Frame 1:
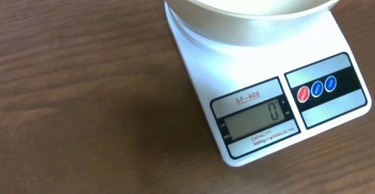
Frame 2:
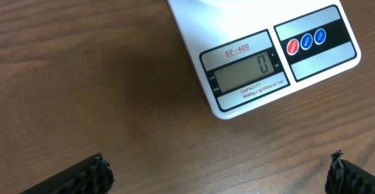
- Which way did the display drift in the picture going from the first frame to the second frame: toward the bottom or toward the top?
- toward the top
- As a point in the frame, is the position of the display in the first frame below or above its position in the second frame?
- below
